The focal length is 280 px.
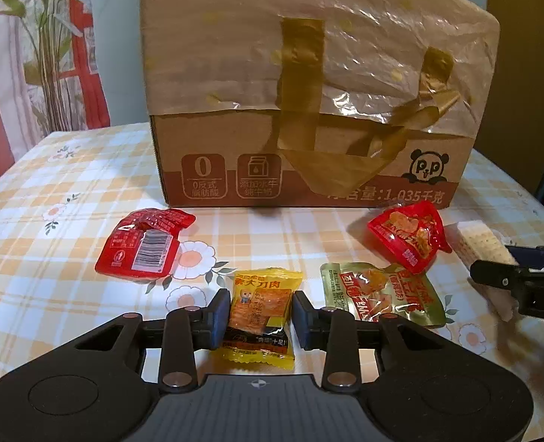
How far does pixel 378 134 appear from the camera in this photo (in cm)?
20.1

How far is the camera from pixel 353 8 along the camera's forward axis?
0.14 meters

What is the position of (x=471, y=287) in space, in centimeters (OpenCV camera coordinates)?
(16.5, 5.2, 18.2)

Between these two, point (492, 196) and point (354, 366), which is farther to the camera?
point (492, 196)

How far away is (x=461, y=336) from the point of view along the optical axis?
0.15 meters

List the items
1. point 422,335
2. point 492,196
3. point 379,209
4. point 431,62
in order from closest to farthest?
point 422,335
point 431,62
point 379,209
point 492,196

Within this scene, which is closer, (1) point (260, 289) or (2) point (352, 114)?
(1) point (260, 289)

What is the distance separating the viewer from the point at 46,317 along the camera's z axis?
139 millimetres

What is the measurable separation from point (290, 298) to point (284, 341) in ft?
0.08

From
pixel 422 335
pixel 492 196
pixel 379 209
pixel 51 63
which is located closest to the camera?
pixel 422 335

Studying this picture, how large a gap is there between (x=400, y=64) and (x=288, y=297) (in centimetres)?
18.3

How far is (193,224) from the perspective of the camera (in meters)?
0.23

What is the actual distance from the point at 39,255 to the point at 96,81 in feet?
2.15

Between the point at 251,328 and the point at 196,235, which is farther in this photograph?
the point at 196,235

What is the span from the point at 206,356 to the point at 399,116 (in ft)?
0.70

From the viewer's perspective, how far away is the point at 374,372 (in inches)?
5.13

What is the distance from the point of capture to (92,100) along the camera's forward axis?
0.60 m

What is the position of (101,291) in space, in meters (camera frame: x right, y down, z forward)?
(-0.118, 0.048, 0.164)

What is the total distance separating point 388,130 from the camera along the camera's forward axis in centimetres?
19.8

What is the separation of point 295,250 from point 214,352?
0.10 m

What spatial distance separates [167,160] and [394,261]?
0.645 ft

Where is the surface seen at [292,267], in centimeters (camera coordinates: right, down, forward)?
(1.4, 3.3, 19.6)

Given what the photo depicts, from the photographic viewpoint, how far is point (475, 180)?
1.107ft
